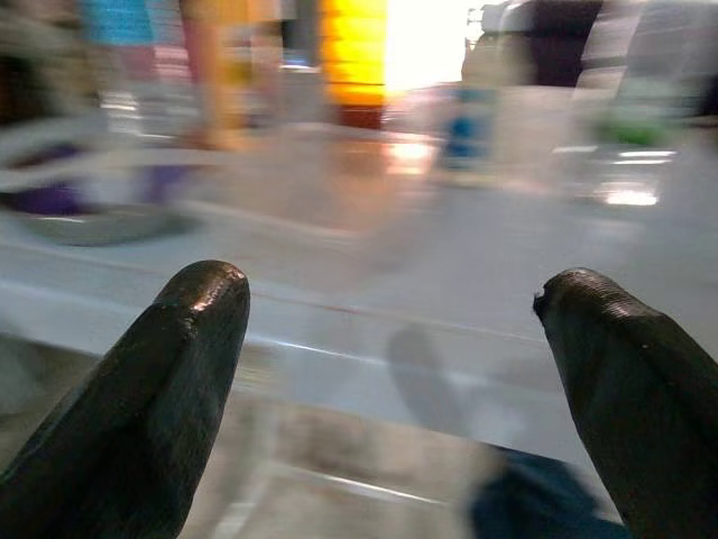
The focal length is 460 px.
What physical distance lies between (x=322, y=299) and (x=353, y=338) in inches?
1.24

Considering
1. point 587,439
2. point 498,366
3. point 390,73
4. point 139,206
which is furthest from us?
point 390,73

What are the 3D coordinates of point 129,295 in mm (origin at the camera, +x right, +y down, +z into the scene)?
(-115, 16, 226)

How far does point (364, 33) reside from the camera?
0.352m

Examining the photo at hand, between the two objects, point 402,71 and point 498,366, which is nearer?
point 498,366

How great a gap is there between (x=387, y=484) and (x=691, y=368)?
89.9cm

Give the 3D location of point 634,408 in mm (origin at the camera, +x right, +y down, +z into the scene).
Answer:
(43, 22, 70)

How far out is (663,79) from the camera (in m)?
0.299

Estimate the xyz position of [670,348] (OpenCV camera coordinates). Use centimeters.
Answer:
(4.7, 1.3, 6.9)

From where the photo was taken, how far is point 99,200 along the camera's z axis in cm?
26.9

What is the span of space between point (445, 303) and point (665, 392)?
0.513 feet

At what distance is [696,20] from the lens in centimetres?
28.2

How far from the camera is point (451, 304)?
220 millimetres

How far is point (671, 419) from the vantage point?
63 mm

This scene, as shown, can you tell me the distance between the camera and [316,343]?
19.5cm

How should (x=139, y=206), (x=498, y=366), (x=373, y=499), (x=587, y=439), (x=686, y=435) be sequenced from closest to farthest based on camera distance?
(x=686, y=435), (x=587, y=439), (x=498, y=366), (x=139, y=206), (x=373, y=499)

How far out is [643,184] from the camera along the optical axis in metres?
0.332

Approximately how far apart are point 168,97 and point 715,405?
1.491 ft

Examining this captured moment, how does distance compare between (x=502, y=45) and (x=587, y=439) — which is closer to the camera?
(x=587, y=439)

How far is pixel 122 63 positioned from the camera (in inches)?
15.28

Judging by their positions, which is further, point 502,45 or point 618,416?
point 502,45

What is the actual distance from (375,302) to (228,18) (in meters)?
0.276
